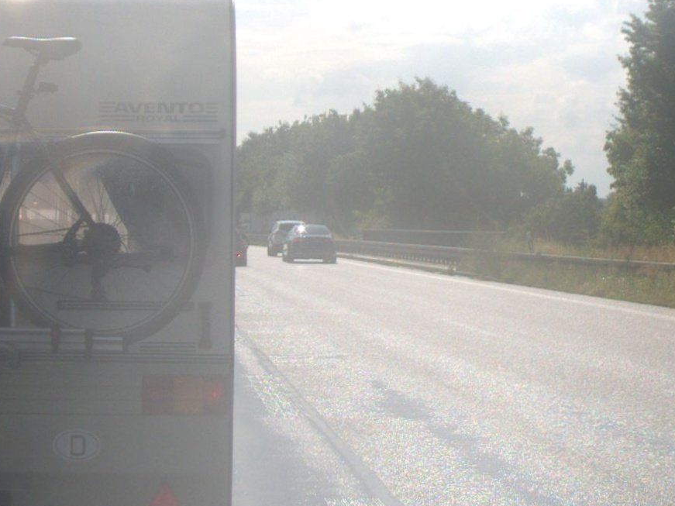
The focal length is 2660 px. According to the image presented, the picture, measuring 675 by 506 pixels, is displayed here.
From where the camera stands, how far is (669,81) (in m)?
72.3

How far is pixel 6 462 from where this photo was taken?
362 inches

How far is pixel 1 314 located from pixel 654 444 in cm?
1027

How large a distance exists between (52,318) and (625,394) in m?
15.6

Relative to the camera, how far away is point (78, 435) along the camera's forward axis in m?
9.09

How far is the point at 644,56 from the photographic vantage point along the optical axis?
7251 centimetres

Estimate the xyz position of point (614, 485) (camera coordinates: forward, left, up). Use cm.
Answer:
(1544, -160, -134)

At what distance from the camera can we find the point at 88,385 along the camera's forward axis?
909 cm

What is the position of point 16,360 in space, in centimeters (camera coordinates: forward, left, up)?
(871, 106, -35)

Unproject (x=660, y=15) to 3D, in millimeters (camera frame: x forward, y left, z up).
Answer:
(73617, -8877, 6484)

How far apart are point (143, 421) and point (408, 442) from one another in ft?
31.2

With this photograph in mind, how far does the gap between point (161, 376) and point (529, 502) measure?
5.87 metres

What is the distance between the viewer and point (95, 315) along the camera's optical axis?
902cm

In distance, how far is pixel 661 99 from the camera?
242 feet

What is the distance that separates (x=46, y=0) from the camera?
9.45 meters

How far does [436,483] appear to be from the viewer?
15.5 metres

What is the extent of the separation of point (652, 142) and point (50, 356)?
71559 millimetres
